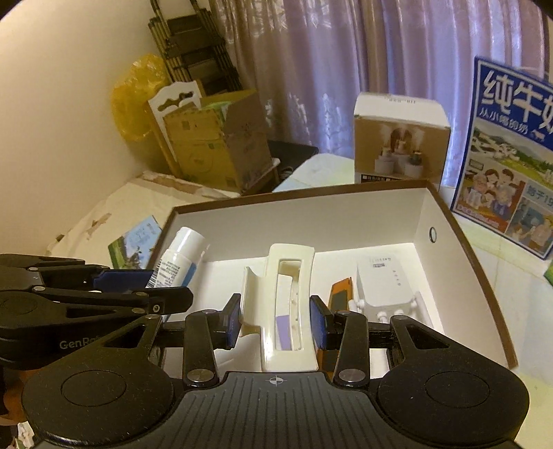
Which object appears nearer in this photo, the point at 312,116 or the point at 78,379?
the point at 78,379

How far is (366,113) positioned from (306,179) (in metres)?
0.240

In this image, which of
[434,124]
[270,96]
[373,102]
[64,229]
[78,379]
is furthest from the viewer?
[270,96]

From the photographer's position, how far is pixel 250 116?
1.009 metres

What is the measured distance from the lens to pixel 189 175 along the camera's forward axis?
4.028ft

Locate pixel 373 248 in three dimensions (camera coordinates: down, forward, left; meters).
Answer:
(0.015, 0.366, -0.142)

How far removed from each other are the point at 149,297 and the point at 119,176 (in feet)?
5.025

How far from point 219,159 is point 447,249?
95.9 cm

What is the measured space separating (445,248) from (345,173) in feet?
0.991

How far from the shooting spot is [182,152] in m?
1.135

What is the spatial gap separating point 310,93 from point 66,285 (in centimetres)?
152.9

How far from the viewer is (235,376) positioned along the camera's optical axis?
5.7 centimetres

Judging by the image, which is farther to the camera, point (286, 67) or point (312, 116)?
point (312, 116)

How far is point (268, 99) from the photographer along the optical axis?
1.527 meters

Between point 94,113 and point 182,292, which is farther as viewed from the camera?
point 94,113

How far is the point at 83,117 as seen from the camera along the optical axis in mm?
989

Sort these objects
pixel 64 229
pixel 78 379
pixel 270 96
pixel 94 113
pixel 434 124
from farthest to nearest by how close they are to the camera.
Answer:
pixel 270 96, pixel 64 229, pixel 94 113, pixel 434 124, pixel 78 379

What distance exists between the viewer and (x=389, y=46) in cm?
85.2

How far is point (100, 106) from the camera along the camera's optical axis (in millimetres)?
1035

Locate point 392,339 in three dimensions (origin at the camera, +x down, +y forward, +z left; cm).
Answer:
(3.5, 7.8, -4.0)

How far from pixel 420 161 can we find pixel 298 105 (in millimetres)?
1350

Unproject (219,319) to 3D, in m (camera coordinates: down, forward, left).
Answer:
(0.033, 0.100, 0.023)

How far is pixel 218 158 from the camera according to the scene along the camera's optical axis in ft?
3.392
